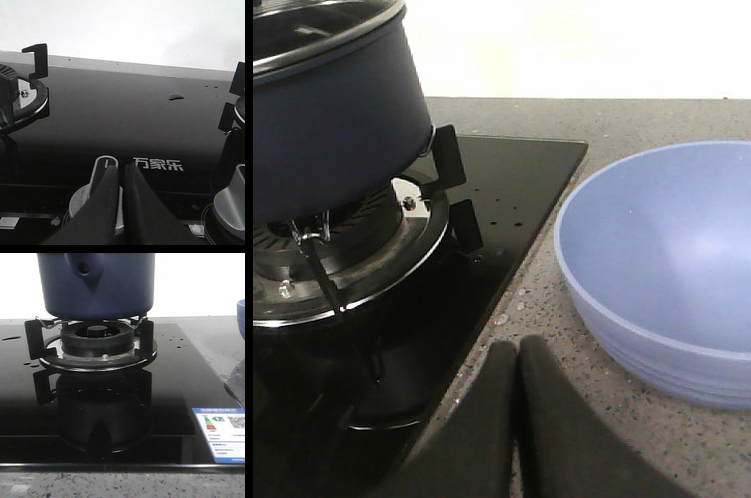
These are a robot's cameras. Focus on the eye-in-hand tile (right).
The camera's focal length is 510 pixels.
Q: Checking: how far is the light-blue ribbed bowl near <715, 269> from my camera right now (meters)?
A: 0.282 m
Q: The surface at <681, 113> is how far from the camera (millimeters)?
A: 459 mm
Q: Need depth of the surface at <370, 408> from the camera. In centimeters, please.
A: 25.7 cm
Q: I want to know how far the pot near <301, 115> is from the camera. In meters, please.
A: 0.253 m
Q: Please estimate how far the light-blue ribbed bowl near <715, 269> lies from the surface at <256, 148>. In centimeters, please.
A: 24.9 cm
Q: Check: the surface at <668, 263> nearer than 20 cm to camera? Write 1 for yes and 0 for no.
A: 0
